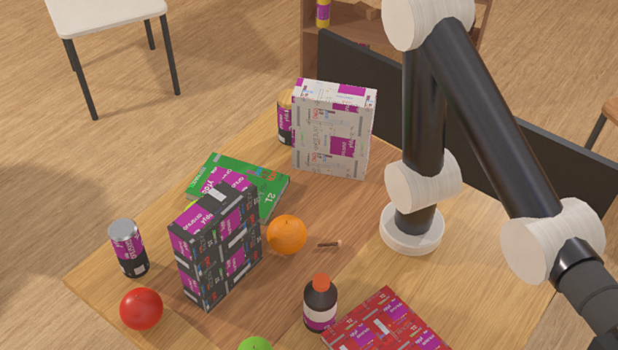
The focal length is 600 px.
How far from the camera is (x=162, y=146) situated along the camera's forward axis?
2.562m

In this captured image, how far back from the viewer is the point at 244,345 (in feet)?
3.372

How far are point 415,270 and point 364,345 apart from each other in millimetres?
205

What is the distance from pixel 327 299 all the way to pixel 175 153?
164.2 cm

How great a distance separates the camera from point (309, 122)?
1255 millimetres

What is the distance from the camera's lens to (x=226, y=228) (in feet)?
3.369

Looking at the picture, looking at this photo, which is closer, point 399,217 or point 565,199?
point 565,199

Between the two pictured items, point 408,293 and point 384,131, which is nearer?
point 408,293

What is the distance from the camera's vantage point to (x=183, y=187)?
4.373 ft

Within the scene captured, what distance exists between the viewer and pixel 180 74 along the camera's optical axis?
9.442 feet

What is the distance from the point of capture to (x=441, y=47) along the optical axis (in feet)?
2.983

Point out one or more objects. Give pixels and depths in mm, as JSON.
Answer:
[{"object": "can", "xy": [129, 248], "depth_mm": 1099}]

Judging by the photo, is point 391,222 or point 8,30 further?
point 8,30

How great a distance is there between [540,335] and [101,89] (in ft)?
6.955

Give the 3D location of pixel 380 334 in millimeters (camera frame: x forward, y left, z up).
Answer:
(1085, -129, -286)

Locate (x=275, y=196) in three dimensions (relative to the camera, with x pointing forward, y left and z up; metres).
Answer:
(1.290, 0.072, -0.046)

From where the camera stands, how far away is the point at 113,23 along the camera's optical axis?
2374 mm

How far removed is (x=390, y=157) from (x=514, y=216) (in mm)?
532
